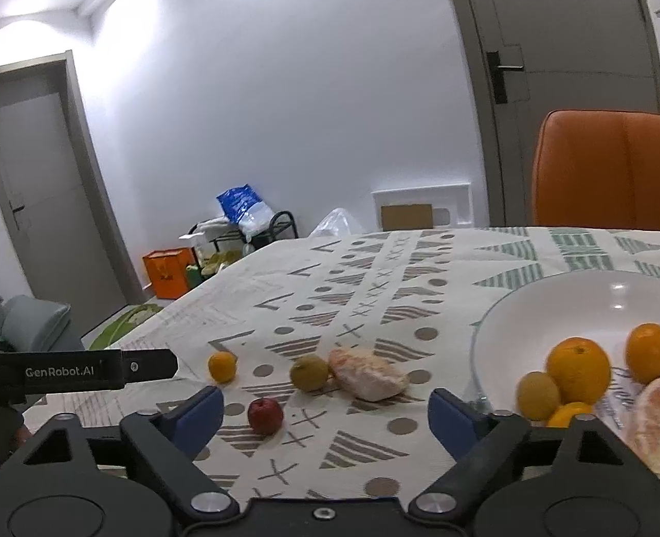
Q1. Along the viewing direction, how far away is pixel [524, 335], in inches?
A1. about 9.3 in

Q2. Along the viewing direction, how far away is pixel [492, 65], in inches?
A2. about 52.8 in

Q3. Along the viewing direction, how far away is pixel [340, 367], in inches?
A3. about 10.2 in

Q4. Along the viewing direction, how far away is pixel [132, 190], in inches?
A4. about 98.9 in

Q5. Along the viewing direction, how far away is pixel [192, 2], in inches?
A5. about 68.1 in

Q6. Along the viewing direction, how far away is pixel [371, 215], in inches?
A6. about 73.3 in

